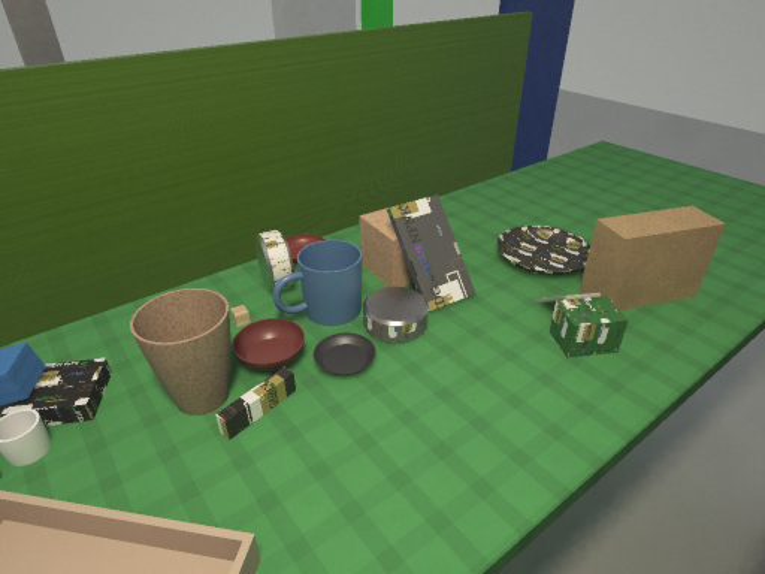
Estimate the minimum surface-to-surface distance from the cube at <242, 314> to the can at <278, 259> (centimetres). approximately 4.7 cm
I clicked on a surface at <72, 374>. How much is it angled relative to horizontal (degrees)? approximately 0°
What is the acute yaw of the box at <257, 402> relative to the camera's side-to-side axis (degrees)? approximately 50°
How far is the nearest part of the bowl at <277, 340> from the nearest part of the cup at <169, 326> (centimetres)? approximately 1.5 cm
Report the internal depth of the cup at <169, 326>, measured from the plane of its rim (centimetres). approximately 11.2 cm
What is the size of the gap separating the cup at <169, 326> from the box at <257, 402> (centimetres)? approximately 2.4 cm
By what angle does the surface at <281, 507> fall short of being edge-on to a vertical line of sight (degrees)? approximately 90°
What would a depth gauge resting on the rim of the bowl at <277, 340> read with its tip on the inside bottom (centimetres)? approximately 2.1 cm
